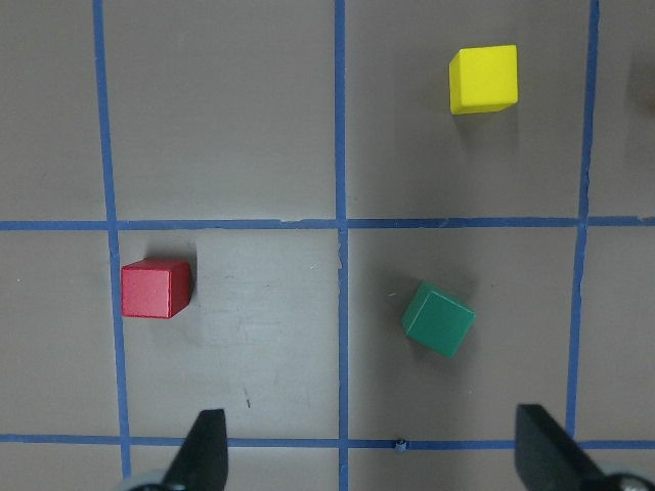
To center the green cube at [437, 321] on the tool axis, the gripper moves 9 centimetres right and 4 centimetres down.
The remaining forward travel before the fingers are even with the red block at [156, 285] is 29 centimetres.
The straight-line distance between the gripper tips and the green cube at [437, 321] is 30 centimetres.
